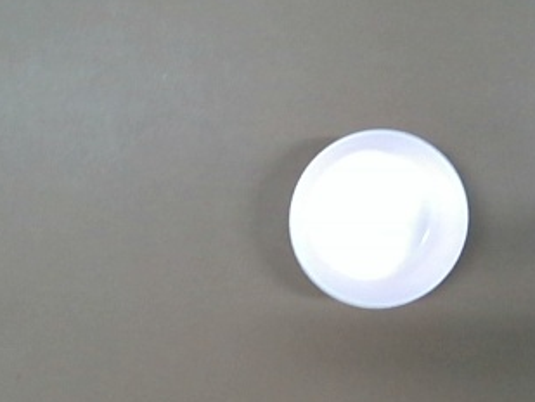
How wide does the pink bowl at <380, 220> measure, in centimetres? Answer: 12.3 centimetres
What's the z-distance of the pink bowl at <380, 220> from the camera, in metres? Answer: 0.487 metres
